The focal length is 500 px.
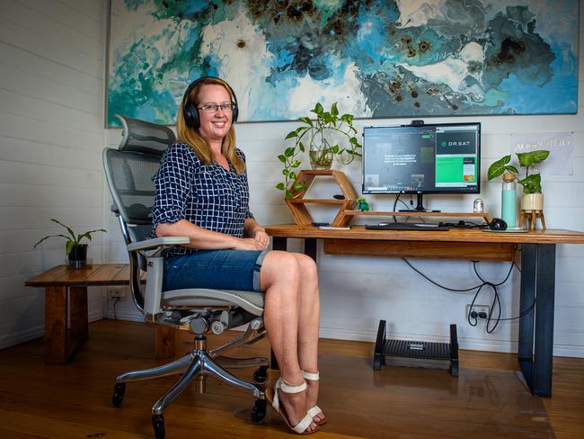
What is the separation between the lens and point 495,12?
8.86ft

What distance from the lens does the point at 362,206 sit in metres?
2.68

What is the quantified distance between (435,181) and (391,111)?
0.52 meters

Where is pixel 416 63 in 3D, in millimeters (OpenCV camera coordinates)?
(706, -885, 2814)

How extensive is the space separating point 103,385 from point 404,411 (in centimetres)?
129

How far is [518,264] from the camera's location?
2.78 meters

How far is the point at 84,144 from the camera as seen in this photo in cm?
324

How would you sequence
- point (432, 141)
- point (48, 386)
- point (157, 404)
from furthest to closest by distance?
point (432, 141)
point (48, 386)
point (157, 404)

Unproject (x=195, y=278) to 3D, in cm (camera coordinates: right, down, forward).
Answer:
(-33, 20, 170)

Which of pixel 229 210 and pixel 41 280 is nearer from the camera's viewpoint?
pixel 229 210

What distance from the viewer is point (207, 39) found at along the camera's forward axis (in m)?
3.17

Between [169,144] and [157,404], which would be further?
[169,144]

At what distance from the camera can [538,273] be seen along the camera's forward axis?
2.09m

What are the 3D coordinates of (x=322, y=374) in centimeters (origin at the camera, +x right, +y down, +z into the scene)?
(15, 74, 237)

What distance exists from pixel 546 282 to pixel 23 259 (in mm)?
2687

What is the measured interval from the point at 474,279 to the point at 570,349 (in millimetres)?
615

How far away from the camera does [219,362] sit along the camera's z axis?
2049 millimetres

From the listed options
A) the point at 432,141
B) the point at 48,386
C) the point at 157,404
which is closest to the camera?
the point at 157,404

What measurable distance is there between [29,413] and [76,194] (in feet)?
5.34

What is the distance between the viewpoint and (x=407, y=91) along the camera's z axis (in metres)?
2.83

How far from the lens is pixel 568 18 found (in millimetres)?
2621

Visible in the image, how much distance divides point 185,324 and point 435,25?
2.14 meters

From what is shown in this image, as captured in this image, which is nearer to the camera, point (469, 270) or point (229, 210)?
point (229, 210)
